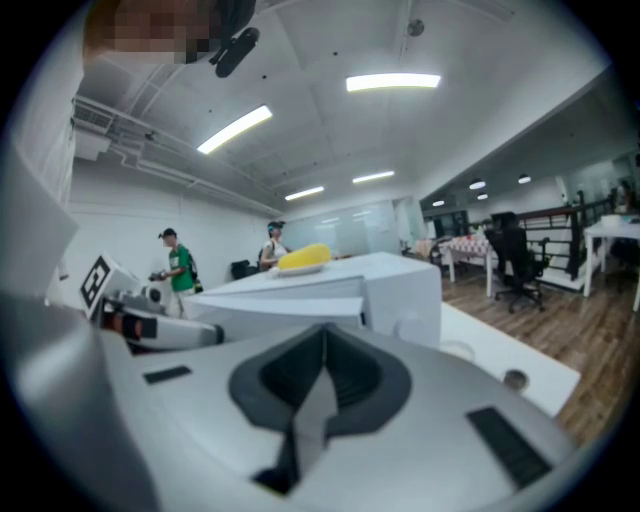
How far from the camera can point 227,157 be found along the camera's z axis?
120.66 inches

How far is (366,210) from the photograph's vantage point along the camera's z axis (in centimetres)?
521.7

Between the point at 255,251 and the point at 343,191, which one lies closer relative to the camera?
the point at 255,251

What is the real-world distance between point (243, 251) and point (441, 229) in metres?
5.237

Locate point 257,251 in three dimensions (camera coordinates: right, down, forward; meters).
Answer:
(-2.144, -0.021, 4.669)

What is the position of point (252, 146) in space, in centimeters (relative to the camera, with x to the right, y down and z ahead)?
(-171.2, -255.0, 300.7)

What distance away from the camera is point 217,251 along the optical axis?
10.381 feet

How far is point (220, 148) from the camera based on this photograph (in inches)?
104.75

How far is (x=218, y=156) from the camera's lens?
9.532ft

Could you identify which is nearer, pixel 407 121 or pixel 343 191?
pixel 407 121

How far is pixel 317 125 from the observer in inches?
110.75

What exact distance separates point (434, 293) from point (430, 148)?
4873 mm

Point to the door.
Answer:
[280,300]

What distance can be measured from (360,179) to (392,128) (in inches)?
65.41

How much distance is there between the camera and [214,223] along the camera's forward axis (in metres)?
3.180

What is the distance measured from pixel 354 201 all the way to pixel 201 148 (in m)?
4.677

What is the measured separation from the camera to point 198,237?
106.42 inches

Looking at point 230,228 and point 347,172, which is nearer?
point 230,228
